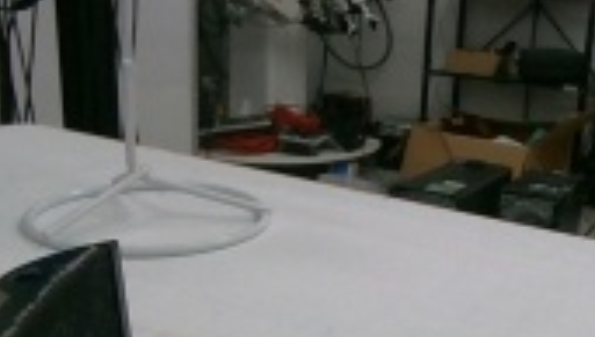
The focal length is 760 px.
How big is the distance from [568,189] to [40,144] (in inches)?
56.58

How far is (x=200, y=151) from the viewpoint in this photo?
121.85 inches

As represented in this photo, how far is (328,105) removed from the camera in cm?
350.2

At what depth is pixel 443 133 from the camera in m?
2.746

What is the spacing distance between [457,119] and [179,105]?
3.512 ft

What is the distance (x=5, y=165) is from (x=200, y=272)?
27.3 centimetres

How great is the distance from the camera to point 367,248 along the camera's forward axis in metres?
0.413

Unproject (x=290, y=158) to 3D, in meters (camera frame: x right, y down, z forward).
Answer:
(-0.016, -0.037, 3.035)

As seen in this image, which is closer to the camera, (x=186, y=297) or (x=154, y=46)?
(x=186, y=297)

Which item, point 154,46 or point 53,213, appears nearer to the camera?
point 53,213

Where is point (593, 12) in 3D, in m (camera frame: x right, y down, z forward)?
(1.150, -0.610, 2.876)

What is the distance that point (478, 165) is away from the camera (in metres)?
1.962

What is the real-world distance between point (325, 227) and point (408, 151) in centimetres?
244.5

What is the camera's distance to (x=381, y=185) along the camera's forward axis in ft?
9.910

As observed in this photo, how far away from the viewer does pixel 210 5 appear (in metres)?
3.157

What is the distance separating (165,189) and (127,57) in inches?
4.17

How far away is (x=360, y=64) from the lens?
367.9 centimetres

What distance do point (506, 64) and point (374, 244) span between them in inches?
113.34

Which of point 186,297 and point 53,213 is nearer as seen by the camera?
point 186,297

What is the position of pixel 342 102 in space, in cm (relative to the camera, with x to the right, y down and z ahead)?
(21.6, -29.4, 346.8)

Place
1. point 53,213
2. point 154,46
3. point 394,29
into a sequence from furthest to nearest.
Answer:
point 394,29 > point 154,46 > point 53,213

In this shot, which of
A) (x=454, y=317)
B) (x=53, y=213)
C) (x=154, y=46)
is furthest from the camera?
(x=154, y=46)

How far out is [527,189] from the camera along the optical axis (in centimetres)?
180.0
